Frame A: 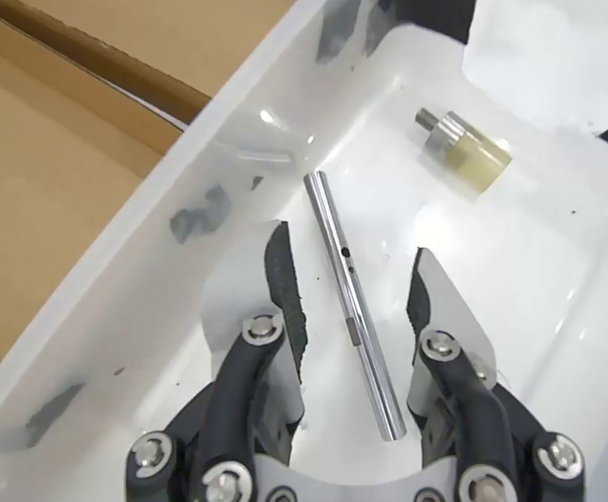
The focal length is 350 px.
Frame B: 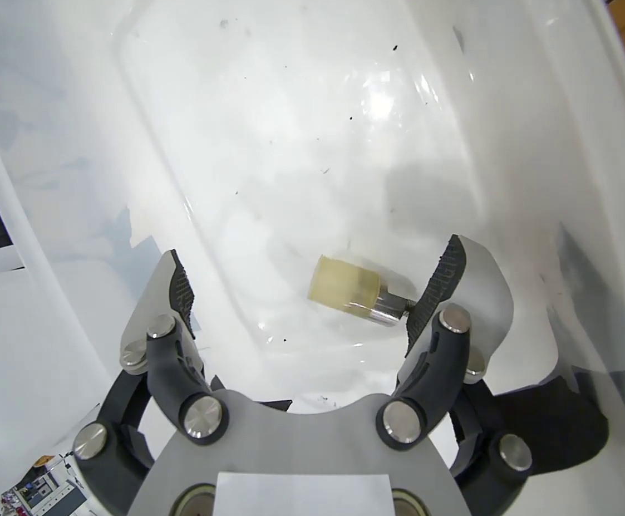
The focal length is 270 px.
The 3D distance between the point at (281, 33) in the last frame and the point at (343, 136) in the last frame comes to 63 millimetres.
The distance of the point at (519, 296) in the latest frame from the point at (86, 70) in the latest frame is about 340 millimetres.
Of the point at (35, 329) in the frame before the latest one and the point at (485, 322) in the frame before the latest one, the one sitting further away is the point at (485, 322) in the frame before the latest one.
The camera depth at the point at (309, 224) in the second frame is 161 millimetres.
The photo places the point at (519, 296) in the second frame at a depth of 125 millimetres.
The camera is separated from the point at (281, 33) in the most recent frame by 128 millimetres.
